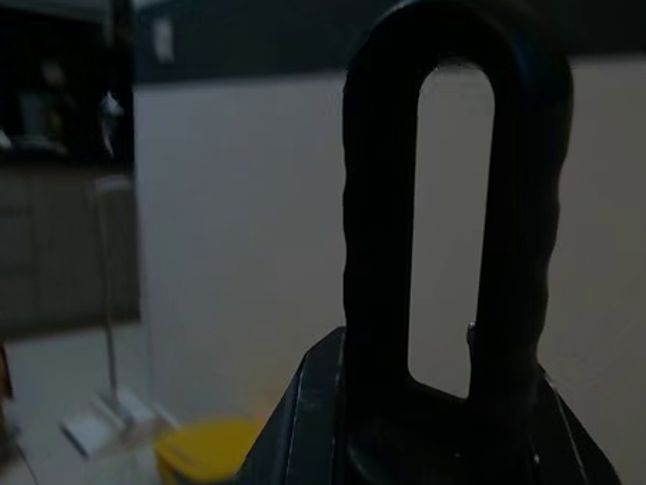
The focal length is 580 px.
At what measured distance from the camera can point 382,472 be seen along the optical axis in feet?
0.23

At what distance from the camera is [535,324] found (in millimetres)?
67

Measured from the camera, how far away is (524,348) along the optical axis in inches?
2.64

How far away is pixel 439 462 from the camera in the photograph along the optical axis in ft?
0.23

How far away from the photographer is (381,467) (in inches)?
2.77

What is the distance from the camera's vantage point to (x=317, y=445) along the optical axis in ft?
0.23

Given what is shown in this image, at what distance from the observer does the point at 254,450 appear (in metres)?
0.07

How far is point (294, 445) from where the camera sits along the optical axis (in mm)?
69

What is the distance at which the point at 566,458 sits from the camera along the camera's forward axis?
0.07 m
